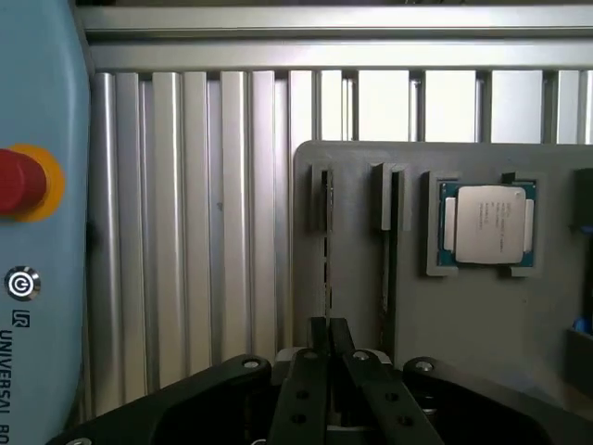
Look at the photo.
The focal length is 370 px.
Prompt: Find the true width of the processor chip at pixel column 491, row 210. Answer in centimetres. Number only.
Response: 3.8

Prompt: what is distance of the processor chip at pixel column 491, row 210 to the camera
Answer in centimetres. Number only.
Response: 19.6

